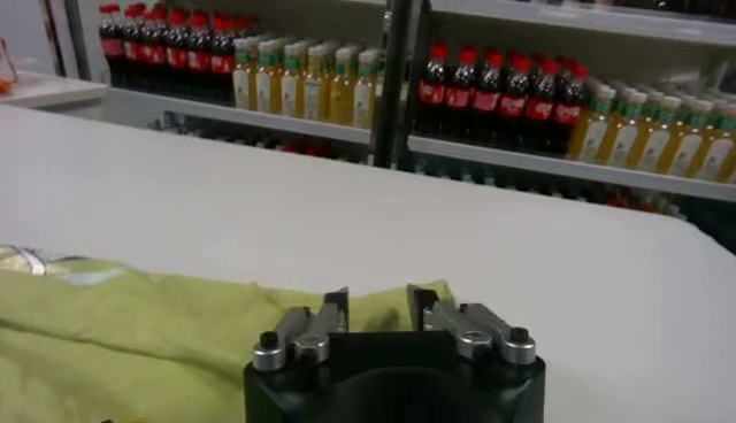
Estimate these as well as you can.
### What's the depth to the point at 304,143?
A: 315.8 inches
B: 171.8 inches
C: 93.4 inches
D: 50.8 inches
D

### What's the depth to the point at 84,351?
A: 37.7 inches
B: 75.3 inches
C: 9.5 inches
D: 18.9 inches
C

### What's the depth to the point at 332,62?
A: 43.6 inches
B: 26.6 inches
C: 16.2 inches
A

